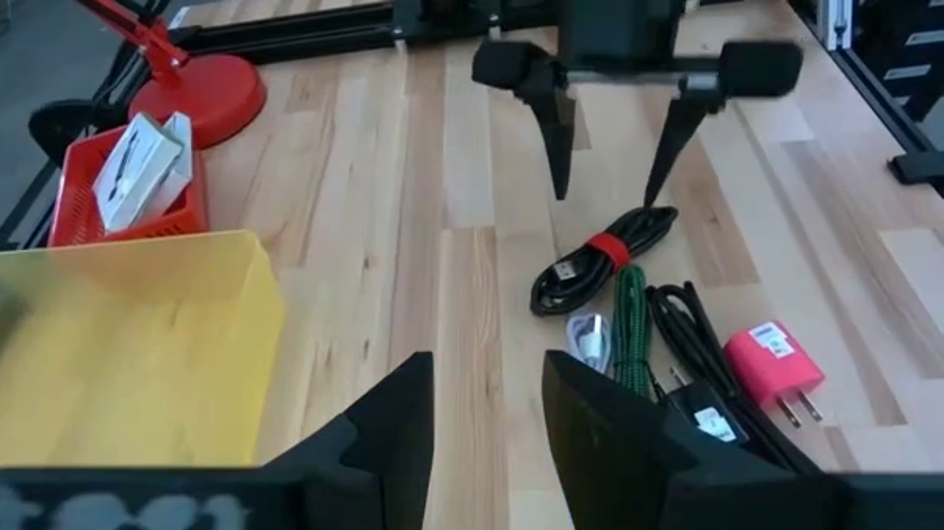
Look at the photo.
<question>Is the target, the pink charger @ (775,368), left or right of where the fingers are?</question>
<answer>right</answer>
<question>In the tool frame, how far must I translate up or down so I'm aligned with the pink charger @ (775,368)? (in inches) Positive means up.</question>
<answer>-3.2</answer>
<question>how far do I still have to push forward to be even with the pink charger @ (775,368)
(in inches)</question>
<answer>5.8</answer>
